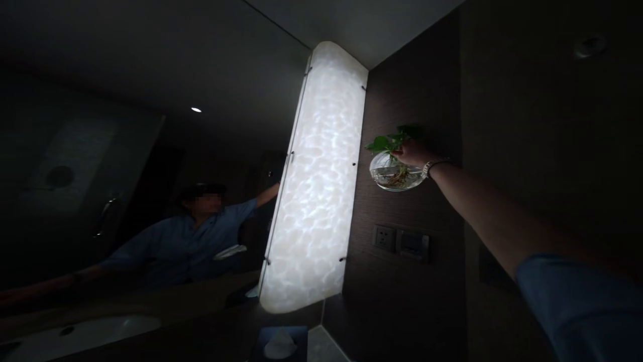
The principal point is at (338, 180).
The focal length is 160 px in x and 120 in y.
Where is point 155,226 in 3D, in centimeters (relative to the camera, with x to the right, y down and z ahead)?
(-94.9, 31.6, 82.5)

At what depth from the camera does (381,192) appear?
0.544 metres

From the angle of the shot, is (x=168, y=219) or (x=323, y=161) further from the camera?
(x=168, y=219)

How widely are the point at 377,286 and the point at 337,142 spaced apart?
2.062 feet

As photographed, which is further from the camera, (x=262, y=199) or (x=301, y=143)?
(x=262, y=199)

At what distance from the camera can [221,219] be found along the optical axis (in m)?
0.932

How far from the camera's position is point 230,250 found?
3.077ft

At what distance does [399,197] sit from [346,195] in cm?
20.0

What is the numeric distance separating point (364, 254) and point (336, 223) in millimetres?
161

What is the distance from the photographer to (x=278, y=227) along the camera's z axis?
51.6 centimetres

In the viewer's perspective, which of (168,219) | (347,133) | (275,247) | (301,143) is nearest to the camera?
(275,247)

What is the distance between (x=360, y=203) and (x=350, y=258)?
0.267 m

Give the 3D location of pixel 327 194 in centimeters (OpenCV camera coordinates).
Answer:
(-3.9, 6.5, 56.3)

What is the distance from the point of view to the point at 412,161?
0.347 meters

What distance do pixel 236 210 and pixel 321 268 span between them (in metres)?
0.755

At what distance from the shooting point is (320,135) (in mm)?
565

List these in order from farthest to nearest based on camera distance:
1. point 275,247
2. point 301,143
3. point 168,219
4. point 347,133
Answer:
point 168,219
point 347,133
point 301,143
point 275,247

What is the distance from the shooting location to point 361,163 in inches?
26.53

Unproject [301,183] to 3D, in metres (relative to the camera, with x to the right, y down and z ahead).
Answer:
(-0.123, 0.014, 0.524)

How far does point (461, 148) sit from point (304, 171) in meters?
0.447

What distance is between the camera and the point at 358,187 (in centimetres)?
64.3

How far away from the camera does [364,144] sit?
0.674 meters

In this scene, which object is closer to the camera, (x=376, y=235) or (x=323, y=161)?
(x=376, y=235)
